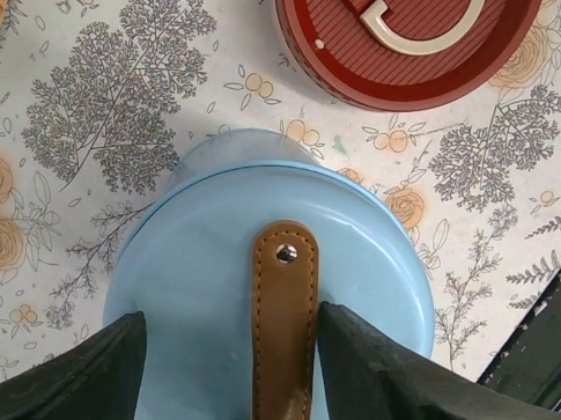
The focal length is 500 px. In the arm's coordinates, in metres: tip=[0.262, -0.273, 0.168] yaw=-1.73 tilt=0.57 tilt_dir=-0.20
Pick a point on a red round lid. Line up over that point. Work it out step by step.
Red round lid: pixel (401, 36)
Spot straight below the gripper: (232, 315)
Error right in the picture ≈ 0.076 m
Error up in the picture ≈ 0.088 m
Picture right, in the arm's axes = (cos(yaw), sin(yaw)) = (cos(-1.73), sin(-1.73)) = (-0.159, -0.987)
Picture up, in the arm's axes = (-sin(yaw), cos(yaw)) = (0.987, -0.159)
Move = error right * picture right + error up * picture up = 0.076 * (-0.159, -0.987) + 0.088 * (0.987, -0.159) = (0.075, -0.089) m
Target = tip + move = (0.262, -0.273) + (0.075, -0.089) = (0.337, -0.362) m
Distance to move = sqrt(0.075^2 + (-0.089)^2) = 0.116 m
Already lined up (within 0.02 m)? 0.116 >= 0.02, so no
